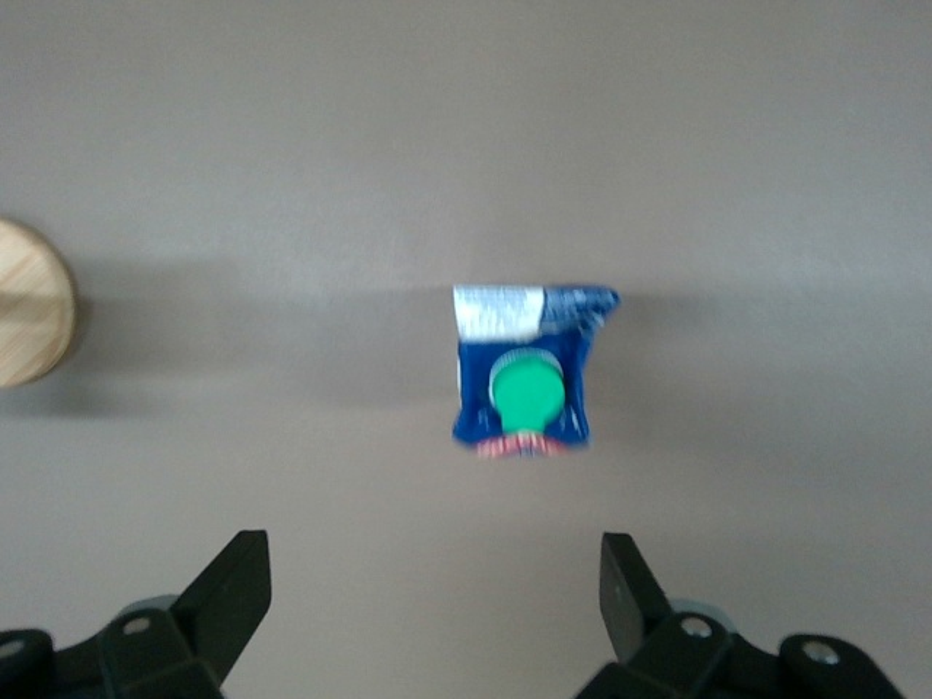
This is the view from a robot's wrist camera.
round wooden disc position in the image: (26, 303)
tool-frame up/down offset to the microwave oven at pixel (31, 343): can't see any microwave oven
